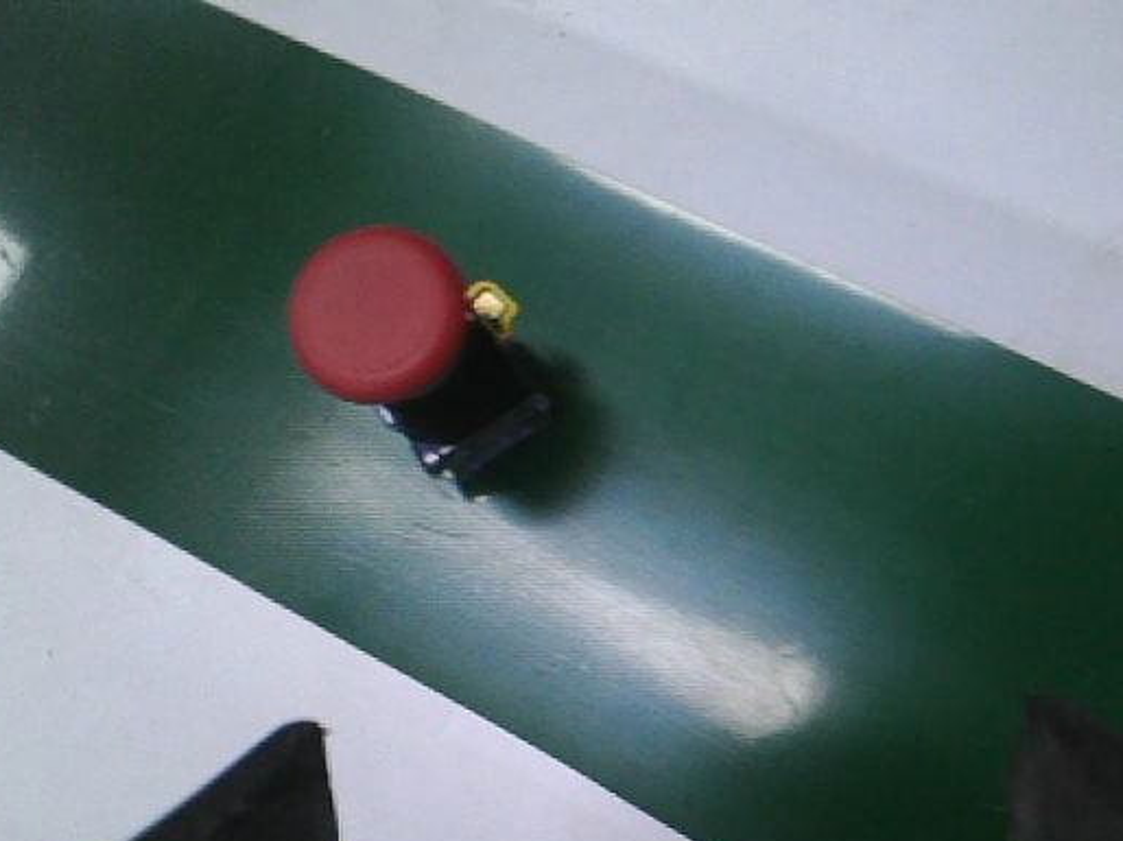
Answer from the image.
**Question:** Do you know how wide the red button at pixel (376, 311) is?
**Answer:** roughly 1.3 inches

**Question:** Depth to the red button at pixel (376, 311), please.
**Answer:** roughly 8.0 inches

